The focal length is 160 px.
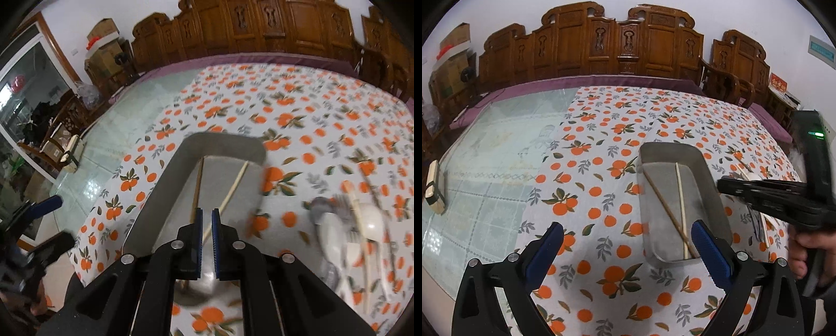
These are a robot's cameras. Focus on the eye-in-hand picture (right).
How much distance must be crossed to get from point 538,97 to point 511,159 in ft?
1.21

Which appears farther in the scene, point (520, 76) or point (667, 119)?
point (520, 76)

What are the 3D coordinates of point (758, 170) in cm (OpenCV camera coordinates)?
(36.3, 0.1, 35.5)

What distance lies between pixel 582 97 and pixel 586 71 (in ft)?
2.53

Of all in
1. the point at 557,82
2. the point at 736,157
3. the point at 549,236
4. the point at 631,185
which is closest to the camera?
the point at 549,236

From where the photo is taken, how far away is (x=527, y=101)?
0.55 metres

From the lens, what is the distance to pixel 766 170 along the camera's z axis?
36.0cm

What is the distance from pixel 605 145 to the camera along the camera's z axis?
1.199 ft

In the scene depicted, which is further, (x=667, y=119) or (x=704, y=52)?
(x=704, y=52)

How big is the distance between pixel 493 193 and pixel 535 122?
0.27 metres

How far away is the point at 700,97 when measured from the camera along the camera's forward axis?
643 millimetres

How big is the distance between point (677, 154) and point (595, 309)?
1.009ft

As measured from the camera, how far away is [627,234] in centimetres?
23.5

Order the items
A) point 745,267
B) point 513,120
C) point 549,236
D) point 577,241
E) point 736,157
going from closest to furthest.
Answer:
point 745,267 < point 549,236 < point 577,241 < point 736,157 < point 513,120

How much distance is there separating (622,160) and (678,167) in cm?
11.6

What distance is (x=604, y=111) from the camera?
0.47 m

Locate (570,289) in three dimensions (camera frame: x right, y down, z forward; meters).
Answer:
(-0.081, 0.165, 0.168)

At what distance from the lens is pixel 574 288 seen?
170mm

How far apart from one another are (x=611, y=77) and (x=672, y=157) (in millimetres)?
980

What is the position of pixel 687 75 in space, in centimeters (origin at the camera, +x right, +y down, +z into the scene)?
(47.7, -75.5, 112.3)

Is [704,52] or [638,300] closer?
[638,300]

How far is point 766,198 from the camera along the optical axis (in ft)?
0.34

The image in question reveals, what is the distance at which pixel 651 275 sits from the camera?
193mm
